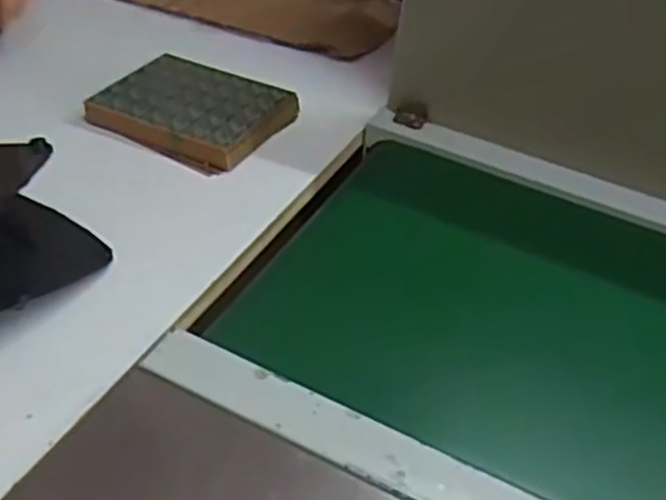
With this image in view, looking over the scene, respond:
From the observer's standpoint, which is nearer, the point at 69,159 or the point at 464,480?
the point at 464,480

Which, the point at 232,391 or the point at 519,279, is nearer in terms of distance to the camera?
the point at 232,391

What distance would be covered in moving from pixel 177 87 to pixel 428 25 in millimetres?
247

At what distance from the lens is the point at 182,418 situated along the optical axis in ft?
1.45

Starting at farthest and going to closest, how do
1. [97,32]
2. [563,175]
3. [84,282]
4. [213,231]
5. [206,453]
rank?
[97,32] → [563,175] → [213,231] → [84,282] → [206,453]

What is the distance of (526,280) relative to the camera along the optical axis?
59.3 centimetres

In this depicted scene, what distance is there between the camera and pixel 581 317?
0.59 m

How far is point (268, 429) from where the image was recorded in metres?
0.44

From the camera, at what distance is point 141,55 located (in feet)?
2.72

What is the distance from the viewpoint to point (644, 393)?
61.1 cm

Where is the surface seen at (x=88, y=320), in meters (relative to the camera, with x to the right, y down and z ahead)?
(-0.163, 0.047, 0.501)

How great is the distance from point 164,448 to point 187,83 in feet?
1.36

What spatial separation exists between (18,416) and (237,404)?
0.426 feet

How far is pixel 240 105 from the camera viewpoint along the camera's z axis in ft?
2.30

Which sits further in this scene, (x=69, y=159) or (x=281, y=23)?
(x=281, y=23)

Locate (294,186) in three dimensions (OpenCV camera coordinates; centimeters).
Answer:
(-3.3, -5.5, 63.9)

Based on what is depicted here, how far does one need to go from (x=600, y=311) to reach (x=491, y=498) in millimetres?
229

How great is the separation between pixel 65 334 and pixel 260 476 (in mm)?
171

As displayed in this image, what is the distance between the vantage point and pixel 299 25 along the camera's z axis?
86.8cm

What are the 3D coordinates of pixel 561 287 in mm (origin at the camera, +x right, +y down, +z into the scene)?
(182, 30, 587)

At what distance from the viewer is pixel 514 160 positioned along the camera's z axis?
2.290ft

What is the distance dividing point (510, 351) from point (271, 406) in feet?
0.79

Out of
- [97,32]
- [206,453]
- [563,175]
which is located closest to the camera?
[206,453]
